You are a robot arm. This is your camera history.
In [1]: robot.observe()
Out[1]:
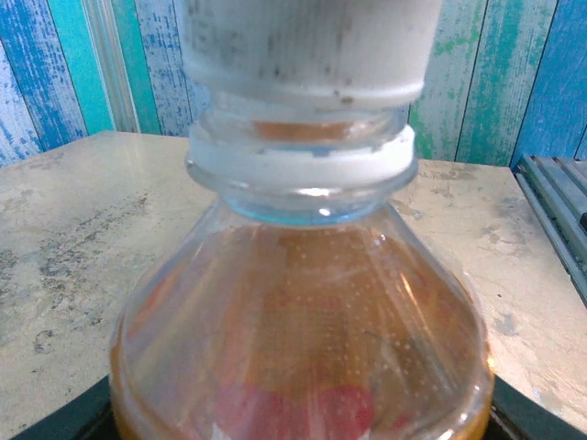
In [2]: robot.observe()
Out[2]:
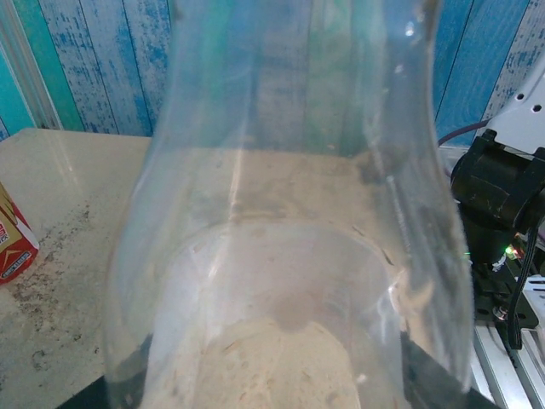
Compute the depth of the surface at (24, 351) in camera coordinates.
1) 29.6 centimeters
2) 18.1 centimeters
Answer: 1) 29.6 centimeters
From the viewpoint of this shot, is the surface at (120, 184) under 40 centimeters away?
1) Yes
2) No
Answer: 2) No
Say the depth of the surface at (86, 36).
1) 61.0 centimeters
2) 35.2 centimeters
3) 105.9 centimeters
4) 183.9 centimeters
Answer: 1) 61.0 centimeters
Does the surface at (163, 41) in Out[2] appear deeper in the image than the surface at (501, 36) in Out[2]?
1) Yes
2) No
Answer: 1) Yes
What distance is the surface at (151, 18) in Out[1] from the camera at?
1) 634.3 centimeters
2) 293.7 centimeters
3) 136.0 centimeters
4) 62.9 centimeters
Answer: 4) 62.9 centimeters
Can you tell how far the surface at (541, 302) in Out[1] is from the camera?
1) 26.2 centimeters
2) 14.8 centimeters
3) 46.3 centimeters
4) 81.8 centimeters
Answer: 1) 26.2 centimeters
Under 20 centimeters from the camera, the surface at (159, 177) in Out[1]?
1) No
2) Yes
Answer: 1) No
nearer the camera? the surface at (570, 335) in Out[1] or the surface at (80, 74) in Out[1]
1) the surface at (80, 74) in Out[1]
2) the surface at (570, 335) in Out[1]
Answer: 2) the surface at (570, 335) in Out[1]
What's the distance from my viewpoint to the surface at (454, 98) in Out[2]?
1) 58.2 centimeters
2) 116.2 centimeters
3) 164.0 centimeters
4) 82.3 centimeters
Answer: 1) 58.2 centimeters
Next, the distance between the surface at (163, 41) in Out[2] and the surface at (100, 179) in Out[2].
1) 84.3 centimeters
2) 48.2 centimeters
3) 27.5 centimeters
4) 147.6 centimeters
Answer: 3) 27.5 centimeters
